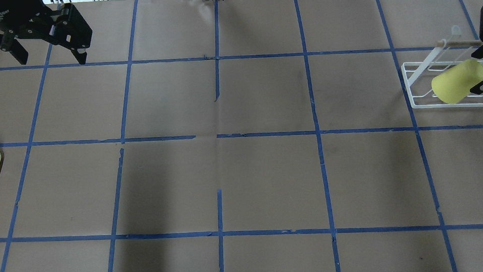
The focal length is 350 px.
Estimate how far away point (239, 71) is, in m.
0.95
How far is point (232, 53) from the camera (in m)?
0.99
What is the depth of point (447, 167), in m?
0.82
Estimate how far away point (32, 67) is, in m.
1.00
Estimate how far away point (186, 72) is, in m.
0.97
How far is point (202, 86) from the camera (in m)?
0.95
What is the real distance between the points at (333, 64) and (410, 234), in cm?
46.0
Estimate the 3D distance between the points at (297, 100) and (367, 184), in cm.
26.6
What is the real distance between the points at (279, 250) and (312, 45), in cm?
56.2
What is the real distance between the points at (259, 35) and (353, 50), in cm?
25.8
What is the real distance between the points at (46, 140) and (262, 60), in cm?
60.7
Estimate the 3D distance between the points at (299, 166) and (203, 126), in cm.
25.6
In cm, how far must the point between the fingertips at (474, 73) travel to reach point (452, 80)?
4.0
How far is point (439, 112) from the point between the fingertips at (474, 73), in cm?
14.6
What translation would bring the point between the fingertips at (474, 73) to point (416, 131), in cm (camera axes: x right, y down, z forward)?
-5.7, 11.9, 11.4
